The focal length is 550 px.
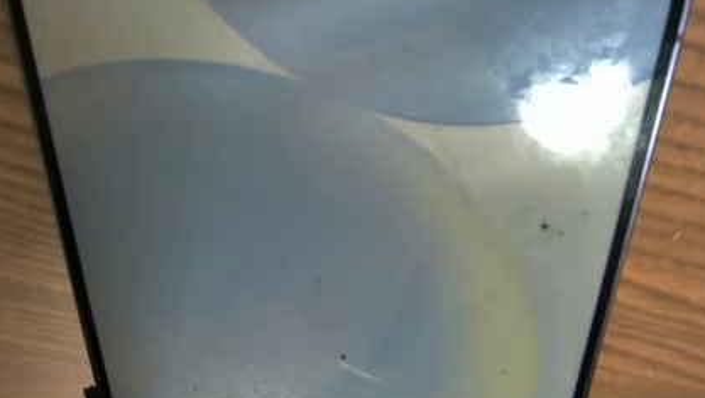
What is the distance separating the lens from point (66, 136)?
68mm

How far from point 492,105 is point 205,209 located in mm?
37

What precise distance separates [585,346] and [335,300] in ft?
0.121

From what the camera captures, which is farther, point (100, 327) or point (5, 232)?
point (5, 232)

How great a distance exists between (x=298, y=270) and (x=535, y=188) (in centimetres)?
3.2

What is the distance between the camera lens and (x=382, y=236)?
2.79 inches

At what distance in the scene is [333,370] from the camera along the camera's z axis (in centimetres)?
7.9

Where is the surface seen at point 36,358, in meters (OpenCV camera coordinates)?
(-0.111, 0.056, 0.188)

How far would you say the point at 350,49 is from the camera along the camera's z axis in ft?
0.205

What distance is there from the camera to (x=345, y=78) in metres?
0.064

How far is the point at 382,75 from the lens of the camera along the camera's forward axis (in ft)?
0.209

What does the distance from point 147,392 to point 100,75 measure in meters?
0.046

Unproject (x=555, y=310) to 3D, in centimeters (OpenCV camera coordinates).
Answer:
(2.8, 1.5, 7.5)

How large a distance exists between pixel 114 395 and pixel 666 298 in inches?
7.01

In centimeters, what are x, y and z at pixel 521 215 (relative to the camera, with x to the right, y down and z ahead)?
(2.1, 0.2, 7.0)

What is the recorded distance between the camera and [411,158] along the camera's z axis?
0.221 feet

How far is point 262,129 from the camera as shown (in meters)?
0.066

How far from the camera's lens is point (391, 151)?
6.7 centimetres

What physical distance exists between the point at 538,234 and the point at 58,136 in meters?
0.062

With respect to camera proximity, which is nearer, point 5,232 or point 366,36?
point 366,36

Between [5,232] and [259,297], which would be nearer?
[259,297]
